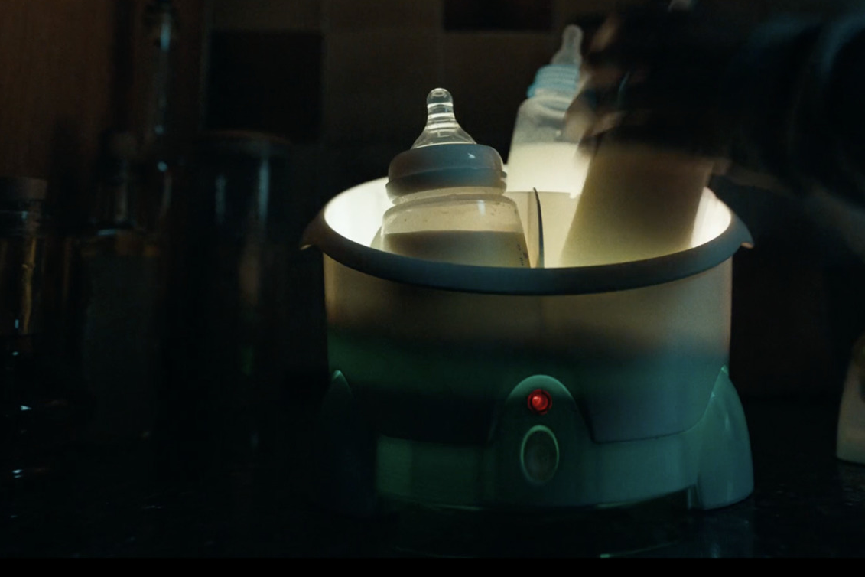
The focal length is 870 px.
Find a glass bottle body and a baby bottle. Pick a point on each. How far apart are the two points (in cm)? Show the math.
Glass bottle body: pixel (456, 228), depth ≈ 42.9 cm
Baby bottle: pixel (452, 198), depth ≈ 44.0 cm
Difference in the image plane ≈ 1.5 cm
Depth difference = 44.0 - 42.9 = 1.1 cm
Distance = √(difference in the image plane² + depth difference²) = √(1.5² + 1.1²) = 1.9 cm
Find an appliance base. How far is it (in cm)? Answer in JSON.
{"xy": [534, 459], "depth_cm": 40.2}
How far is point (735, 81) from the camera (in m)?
0.412
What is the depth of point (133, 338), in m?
0.622
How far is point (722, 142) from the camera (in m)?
0.421
